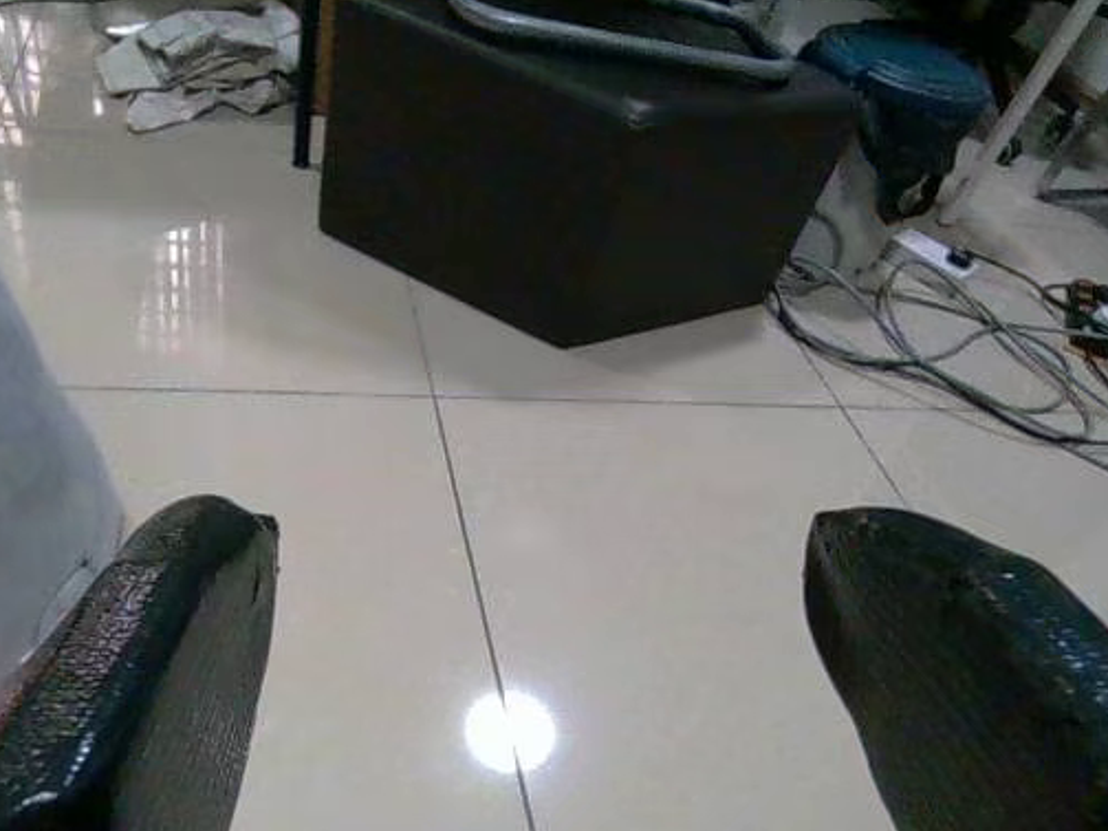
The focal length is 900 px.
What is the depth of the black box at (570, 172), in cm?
96.8
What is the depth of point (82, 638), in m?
0.067
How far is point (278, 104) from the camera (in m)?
1.349
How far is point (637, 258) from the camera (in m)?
1.016
